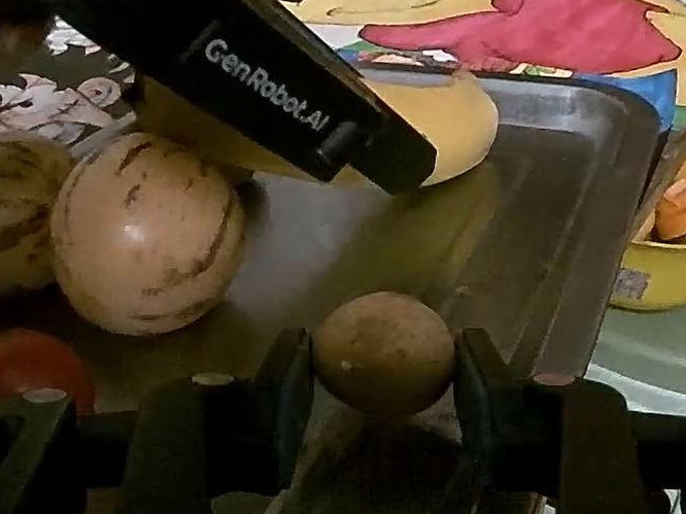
Which edge should a side-to-side scan start from, right or left, if the red fruit at pixel (33, 364) is meant to come after the small round brown fruit at pixel (382, 352)?
right
Imagine a barrier running down the left edge of the frame. Which would be nearer to it sideways, the small round brown fruit at pixel (382, 352) or the red fruit at pixel (33, 364)?
the red fruit
